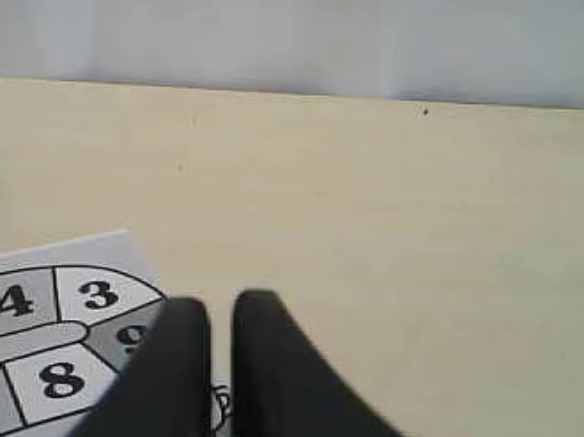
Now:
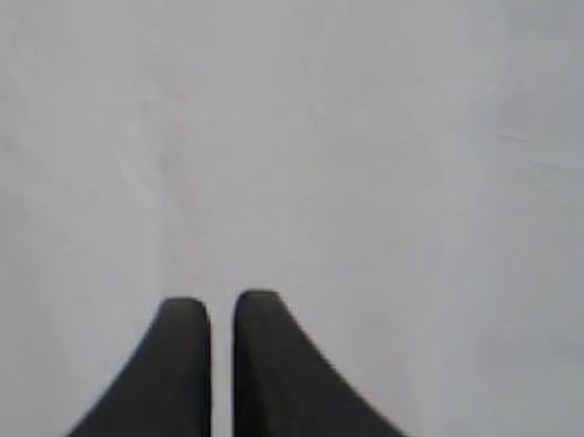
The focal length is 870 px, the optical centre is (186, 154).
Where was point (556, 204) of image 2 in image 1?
out of view
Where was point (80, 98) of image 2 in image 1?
out of view
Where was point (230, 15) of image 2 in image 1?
out of view
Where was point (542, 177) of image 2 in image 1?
out of view
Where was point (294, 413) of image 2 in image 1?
on the gripper
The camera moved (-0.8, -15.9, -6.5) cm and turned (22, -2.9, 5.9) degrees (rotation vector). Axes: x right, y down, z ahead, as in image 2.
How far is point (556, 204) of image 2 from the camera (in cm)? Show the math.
Match in image 1: out of view, so can't triangulate
Depth ≈ 70.4 cm
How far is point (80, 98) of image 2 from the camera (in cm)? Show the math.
Match in image 1: out of view, so can't triangulate
Depth ≈ 73.0 cm
